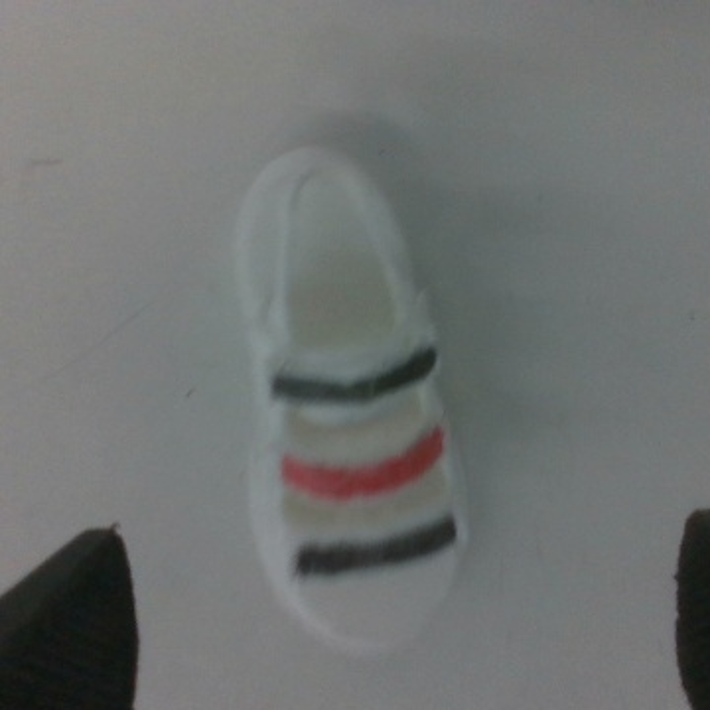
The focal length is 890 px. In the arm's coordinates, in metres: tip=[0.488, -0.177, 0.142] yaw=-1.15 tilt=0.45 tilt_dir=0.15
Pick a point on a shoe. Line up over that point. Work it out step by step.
Shoe: pixel (348, 474)
Going straight down, the gripper lands at: (346, 487)
Gap right in the picture ≈ 0.001 m
Gap up in the picture ≈ 0.004 m
Picture right, in the arm's axes = (cos(yaw), sin(yaw)) = (cos(-1.15), sin(-1.15)) = (0.408, -0.913)
Picture up, in the arm's axes = (-sin(yaw), cos(yaw)) = (0.913, 0.408)
Move = gap right * picture right + gap up * picture up = 0.001 * (0.408, -0.913) + 0.004 * (0.913, 0.408) = (0.004, 0.001) m
New position = tip + move = (0.488, -0.177) + (0.004, 0.001) = (0.492, -0.176) m
Distance to move = sqrt(0.004^2 + 0.001^2) = 0.004 m
Lined up to begin with (within 0.02 m)? 0.004 < 0.02, so yes
